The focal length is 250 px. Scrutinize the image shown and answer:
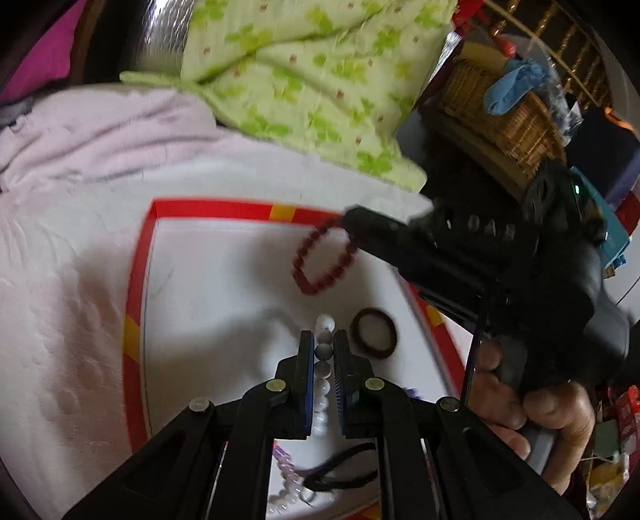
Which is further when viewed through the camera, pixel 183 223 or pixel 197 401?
pixel 183 223

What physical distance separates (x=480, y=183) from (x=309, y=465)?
3.487 feet

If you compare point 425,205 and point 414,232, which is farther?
point 425,205

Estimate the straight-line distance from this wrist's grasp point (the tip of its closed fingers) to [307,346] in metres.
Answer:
0.023

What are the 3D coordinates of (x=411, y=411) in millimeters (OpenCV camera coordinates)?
(28, 42, 63)

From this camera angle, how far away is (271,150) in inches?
15.40

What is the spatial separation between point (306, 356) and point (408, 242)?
0.259 ft

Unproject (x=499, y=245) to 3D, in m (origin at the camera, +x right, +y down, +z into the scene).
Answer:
(0.074, -0.012, 0.080)

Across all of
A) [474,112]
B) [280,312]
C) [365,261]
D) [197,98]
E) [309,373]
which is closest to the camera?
[309,373]

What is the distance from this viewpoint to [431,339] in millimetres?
235

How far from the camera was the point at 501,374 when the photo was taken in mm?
86

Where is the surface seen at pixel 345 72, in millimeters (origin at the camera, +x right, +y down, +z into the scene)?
(71, -568, 514)

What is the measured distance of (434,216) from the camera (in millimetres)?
101

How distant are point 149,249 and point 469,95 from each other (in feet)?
2.606

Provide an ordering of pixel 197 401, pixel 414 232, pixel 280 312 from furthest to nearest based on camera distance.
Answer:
pixel 280 312 → pixel 414 232 → pixel 197 401

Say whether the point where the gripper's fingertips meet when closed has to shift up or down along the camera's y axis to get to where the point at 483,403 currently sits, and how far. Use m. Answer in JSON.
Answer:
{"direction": "down", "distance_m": 0.030}

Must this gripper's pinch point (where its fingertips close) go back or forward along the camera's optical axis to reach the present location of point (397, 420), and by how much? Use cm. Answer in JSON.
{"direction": "back", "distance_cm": 7.0}

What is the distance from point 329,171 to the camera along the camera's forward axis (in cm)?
42.5

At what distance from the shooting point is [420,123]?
2.583 ft

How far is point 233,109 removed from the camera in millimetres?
402

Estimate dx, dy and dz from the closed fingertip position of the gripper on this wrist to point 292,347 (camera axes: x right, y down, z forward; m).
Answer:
(-0.020, 0.018, 0.040)

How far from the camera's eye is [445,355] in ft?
0.715

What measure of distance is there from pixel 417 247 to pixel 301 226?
0.501 feet

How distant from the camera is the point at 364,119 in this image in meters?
0.574

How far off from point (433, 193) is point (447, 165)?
0.145 meters

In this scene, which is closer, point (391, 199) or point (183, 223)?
point (183, 223)

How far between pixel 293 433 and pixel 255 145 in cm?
43.7
